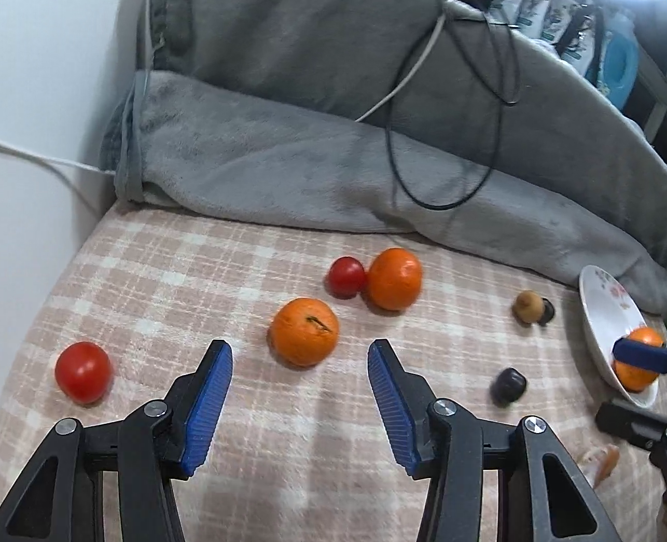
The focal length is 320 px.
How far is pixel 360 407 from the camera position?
0.16 m

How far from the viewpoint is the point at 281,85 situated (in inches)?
8.87

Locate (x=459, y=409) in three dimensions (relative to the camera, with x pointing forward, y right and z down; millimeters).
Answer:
(76, 35, 37)

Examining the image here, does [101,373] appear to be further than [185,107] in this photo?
No

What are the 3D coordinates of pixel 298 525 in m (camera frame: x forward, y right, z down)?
(0.111, -0.012, 0.117)

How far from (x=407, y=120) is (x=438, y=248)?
113 mm

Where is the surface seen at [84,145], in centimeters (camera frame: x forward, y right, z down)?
(16.8, -18.1, -9.4)

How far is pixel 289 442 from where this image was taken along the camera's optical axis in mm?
139

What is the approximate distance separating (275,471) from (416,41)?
0.29 meters

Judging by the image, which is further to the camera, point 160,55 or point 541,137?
point 541,137

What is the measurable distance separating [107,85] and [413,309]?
288 mm

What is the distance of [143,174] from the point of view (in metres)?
0.19

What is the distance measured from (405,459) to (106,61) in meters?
0.29

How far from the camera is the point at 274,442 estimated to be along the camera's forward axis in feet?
0.45

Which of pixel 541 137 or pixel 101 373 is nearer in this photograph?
pixel 101 373

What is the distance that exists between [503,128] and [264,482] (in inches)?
12.43

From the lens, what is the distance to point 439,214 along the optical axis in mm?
246

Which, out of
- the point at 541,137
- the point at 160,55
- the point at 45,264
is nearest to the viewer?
the point at 45,264

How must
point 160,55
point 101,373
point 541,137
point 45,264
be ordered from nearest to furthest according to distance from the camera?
point 101,373
point 45,264
point 160,55
point 541,137

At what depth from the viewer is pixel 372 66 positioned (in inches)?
8.33

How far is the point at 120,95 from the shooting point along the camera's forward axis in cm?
18.9

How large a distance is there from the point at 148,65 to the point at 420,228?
0.27 metres

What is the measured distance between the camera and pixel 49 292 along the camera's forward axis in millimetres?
158
